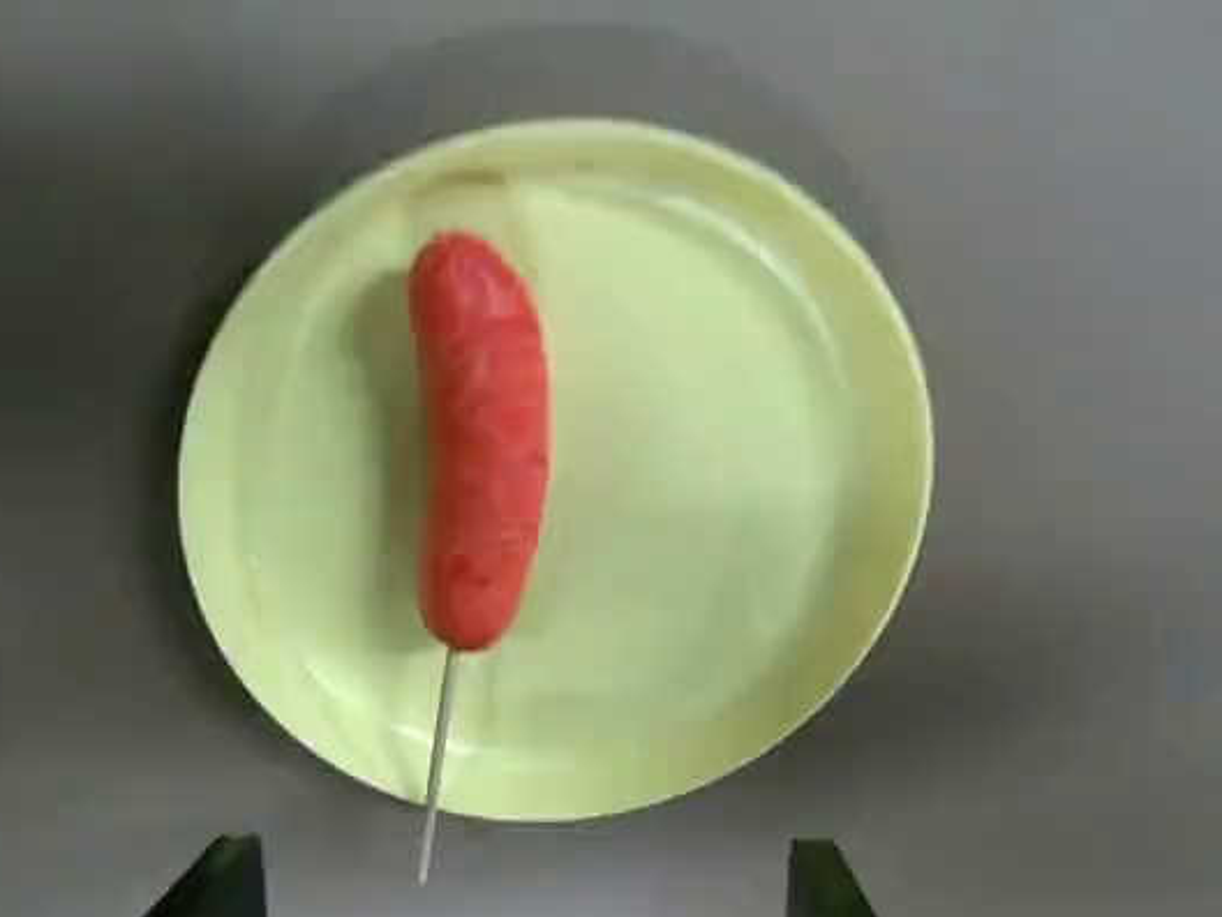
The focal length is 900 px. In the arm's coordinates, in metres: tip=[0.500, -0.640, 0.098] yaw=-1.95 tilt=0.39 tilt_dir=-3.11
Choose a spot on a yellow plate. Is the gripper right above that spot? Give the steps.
Yellow plate: pixel (761, 463)
Spot straight below the gripper: (502, 646)
Offset right in the image ≈ 0.071 m
Offset up in the image ≈ 0.032 m
Image right, in the arm's axes = (cos(yaw), sin(yaw)) = (cos(-1.95), sin(-1.95)) = (-0.370, -0.929)
Image up, in the arm's axes = (-sin(yaw), cos(yaw)) = (0.929, -0.370)
Move = offset right × image right + offset up × image up = 0.071 × (-0.370, -0.929) + 0.032 × (0.929, -0.370) = (0.003, -0.078) m
New position = tip + move = (0.500, -0.640) + (0.003, -0.078) = (0.503, -0.718) m
Length of the move = √(0.003² + (-0.078)²) = 0.078 m
Lined up (within 0.02 m)? 0.078 ≥ 0.02, so no
